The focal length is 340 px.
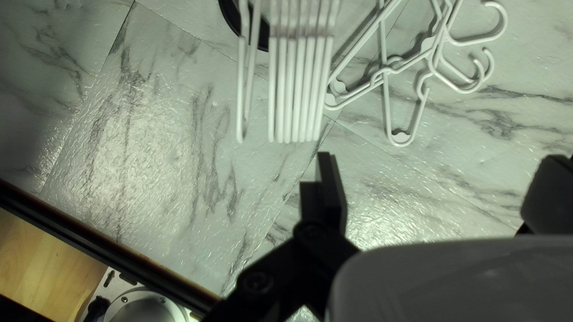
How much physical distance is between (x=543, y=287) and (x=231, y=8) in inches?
18.01

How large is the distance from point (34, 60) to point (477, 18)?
0.583 metres

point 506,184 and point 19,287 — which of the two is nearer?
point 506,184

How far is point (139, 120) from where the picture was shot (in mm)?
477

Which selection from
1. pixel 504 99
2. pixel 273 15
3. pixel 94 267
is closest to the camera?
pixel 273 15

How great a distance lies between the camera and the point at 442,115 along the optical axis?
471 mm

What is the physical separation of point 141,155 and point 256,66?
7.90 inches

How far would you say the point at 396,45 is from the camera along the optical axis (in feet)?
1.510

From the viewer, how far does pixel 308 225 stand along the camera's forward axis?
4.30 inches

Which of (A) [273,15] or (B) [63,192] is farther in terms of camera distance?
(B) [63,192]

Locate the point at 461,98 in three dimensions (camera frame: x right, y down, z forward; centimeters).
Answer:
(23.5, -8.4, 46.8)

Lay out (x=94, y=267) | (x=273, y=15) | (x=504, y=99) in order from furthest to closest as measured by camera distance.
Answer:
1. (x=94, y=267)
2. (x=504, y=99)
3. (x=273, y=15)

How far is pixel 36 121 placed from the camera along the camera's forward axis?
478mm

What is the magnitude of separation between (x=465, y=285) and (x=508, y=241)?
2.1cm

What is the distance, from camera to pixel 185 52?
0.465 m

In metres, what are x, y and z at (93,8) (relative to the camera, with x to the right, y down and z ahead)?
(-0.250, -0.197, 0.459)

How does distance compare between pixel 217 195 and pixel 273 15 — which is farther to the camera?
pixel 217 195

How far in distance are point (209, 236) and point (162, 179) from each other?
0.345ft

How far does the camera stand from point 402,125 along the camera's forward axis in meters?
0.474

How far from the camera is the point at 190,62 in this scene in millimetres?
467

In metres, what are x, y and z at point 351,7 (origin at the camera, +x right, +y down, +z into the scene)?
(0.084, -0.199, 0.455)

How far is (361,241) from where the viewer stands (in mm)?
496

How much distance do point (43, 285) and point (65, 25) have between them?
37.5 cm
